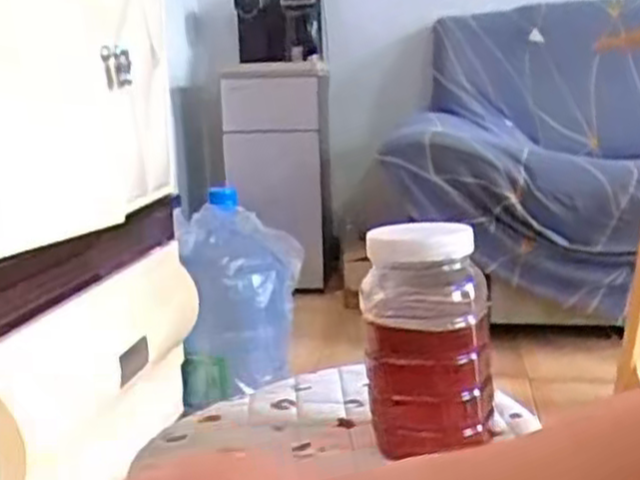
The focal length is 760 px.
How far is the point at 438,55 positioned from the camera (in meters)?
2.29

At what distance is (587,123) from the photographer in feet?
7.21

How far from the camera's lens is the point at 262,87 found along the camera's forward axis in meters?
2.23

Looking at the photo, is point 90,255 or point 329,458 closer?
point 329,458

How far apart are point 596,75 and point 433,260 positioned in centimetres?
186.9

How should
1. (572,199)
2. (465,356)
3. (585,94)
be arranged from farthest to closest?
1. (585,94)
2. (572,199)
3. (465,356)

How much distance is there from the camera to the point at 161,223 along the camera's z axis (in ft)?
4.15

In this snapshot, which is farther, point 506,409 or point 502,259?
point 502,259

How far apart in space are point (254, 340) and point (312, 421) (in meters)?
0.83

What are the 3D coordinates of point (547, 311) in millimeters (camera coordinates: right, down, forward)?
(527, 166, 1757)

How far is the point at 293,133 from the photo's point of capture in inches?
94.78

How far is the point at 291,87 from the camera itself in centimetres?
223.2

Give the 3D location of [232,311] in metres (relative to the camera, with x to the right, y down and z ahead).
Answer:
(-0.156, 0.128, 1.352)

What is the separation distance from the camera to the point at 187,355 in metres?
1.34

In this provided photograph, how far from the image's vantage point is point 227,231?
4.489 ft

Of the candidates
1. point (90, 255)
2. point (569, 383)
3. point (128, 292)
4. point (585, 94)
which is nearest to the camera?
point (90, 255)

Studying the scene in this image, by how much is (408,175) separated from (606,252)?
1.553 ft

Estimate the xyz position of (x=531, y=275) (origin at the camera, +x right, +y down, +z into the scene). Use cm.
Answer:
(47.5, 8.1, 170.1)

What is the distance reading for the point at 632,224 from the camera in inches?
65.73

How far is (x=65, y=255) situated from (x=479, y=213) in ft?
3.90

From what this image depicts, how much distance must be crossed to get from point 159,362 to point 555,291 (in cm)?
93.4

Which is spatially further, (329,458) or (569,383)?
(569,383)

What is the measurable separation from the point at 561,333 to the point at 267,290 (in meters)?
0.77
